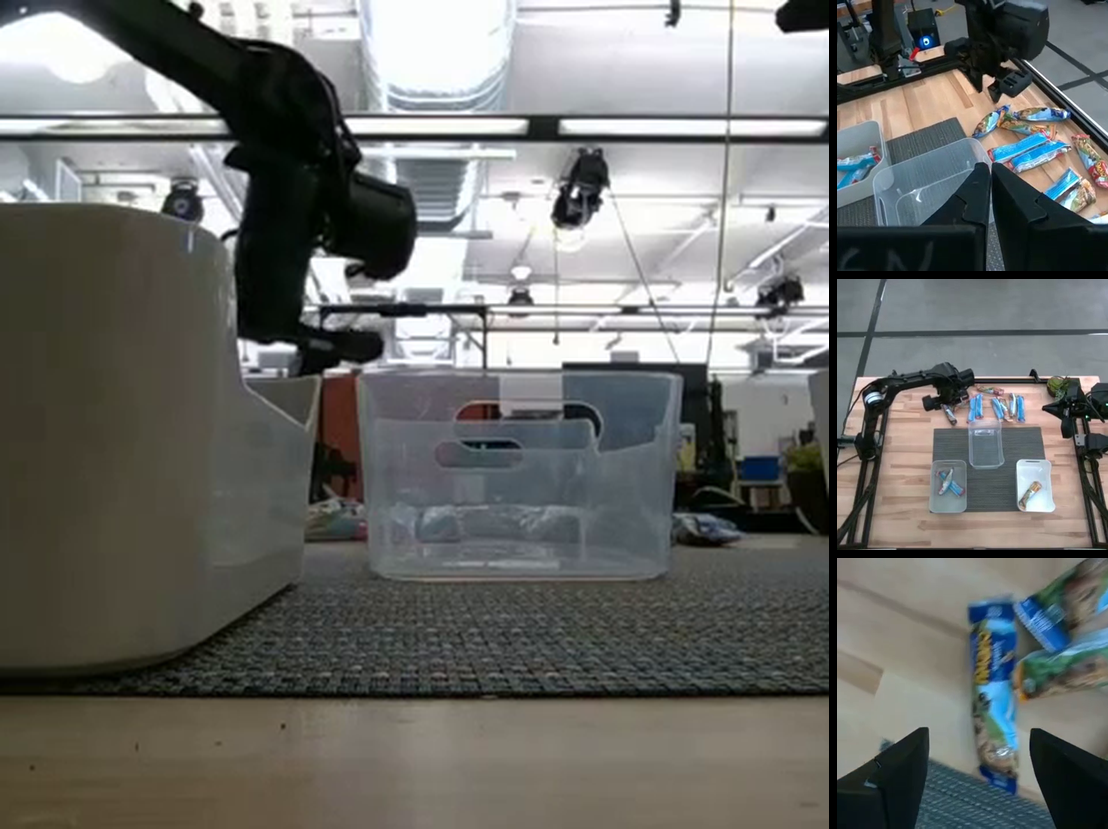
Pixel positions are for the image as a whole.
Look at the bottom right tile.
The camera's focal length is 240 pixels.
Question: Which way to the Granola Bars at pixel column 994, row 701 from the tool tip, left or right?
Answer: Right.

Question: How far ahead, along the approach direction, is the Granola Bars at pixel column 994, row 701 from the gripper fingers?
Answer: 0.052 m.

